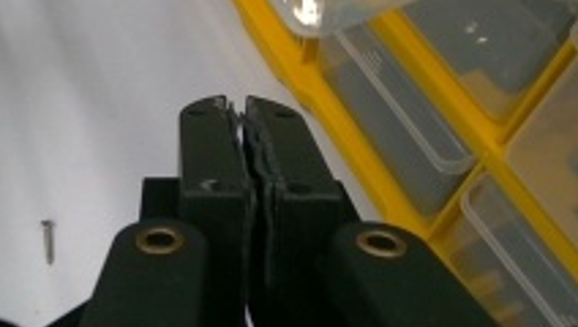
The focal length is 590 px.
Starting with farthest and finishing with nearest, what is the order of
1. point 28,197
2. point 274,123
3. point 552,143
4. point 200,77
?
1. point 200,77
2. point 28,197
3. point 552,143
4. point 274,123

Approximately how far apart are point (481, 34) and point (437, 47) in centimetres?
2.8

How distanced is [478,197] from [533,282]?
0.111 feet

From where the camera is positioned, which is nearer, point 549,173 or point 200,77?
point 549,173

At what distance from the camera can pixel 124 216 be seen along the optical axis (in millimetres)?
330

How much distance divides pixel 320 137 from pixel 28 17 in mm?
223

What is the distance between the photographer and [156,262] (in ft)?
0.220

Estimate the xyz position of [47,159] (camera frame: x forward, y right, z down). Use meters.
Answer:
(0.344, -0.146, -0.002)

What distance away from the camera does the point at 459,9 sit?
217 mm

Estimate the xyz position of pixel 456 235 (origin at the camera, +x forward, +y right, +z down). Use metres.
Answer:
(0.289, 0.073, 0.031)

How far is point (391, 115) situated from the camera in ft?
0.971

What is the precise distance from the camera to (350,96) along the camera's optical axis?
330 mm

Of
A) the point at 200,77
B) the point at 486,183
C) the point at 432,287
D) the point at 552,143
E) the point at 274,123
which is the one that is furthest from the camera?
the point at 200,77

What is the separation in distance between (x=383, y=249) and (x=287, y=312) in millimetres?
16

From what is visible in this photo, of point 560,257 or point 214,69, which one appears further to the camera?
point 214,69

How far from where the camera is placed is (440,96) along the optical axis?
24.0cm

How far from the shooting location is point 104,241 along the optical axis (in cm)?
32.4

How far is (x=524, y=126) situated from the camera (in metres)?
0.213

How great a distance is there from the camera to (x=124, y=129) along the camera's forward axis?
1.171 ft

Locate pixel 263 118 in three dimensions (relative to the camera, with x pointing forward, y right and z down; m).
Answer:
(0.106, -0.005, -0.008)

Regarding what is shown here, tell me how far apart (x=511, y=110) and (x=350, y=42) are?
0.079m

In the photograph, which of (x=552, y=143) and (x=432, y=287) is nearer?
(x=432, y=287)

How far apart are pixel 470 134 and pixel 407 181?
3.14 inches
